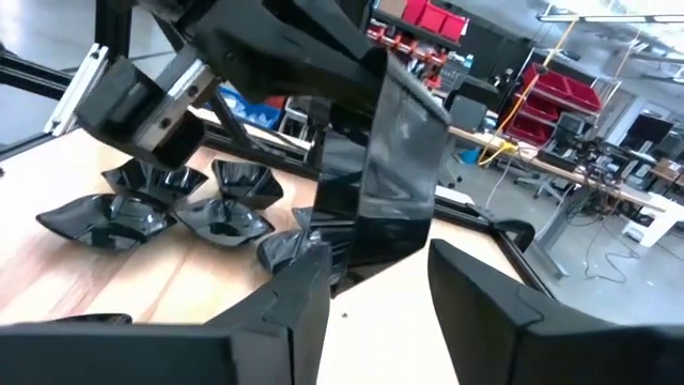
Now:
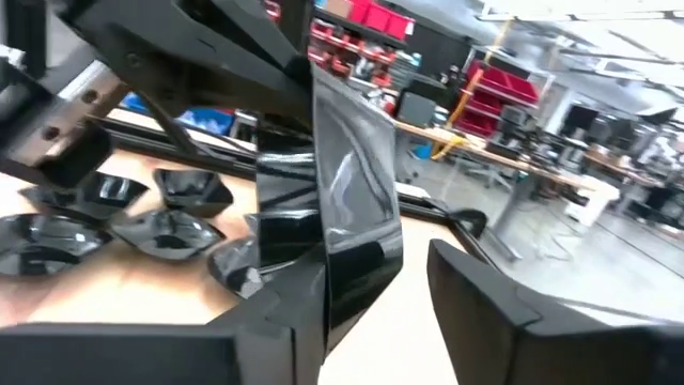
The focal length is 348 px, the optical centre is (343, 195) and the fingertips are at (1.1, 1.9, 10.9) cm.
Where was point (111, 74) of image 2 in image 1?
[209, 71]
